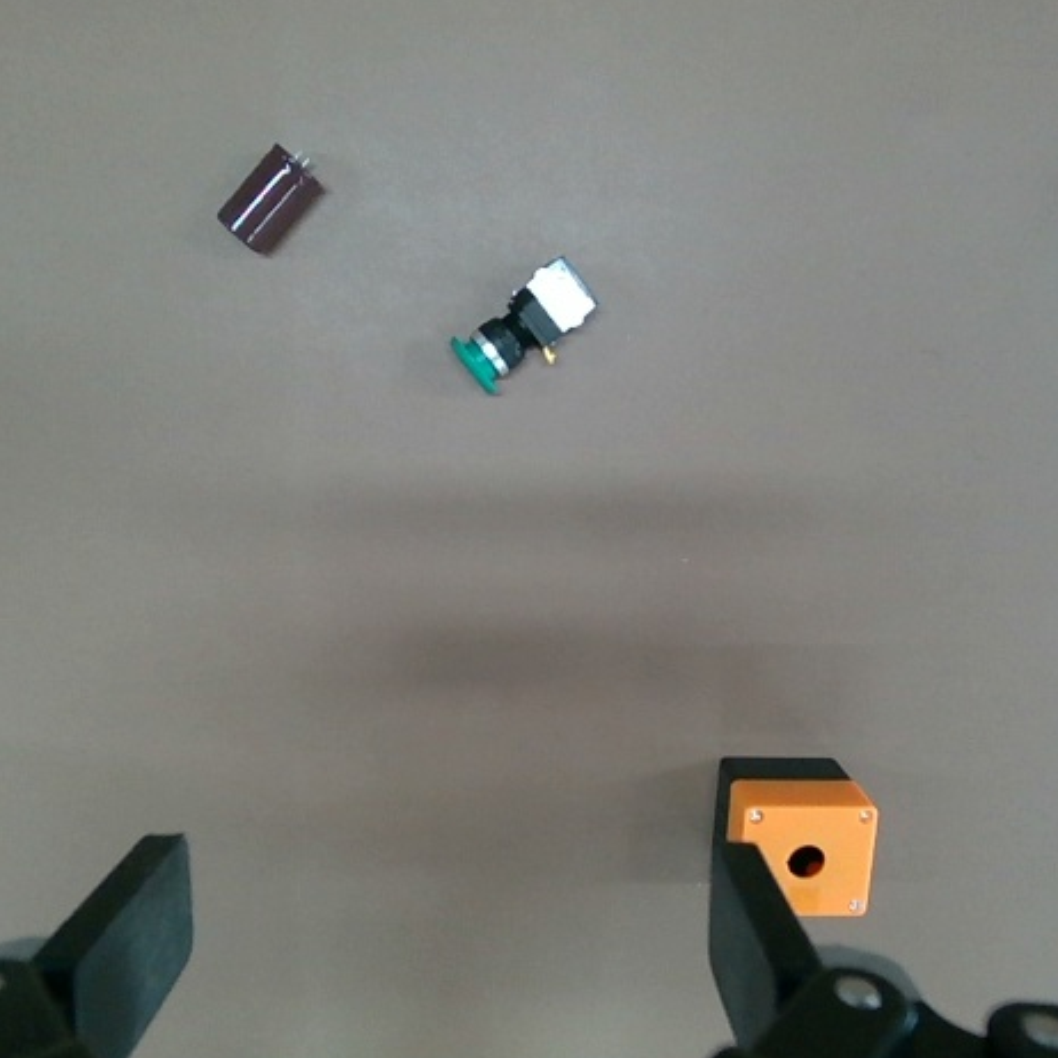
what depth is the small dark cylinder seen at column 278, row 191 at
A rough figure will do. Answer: Somewhere near 47 cm.
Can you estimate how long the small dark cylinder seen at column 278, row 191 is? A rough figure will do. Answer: Roughly 5 cm.
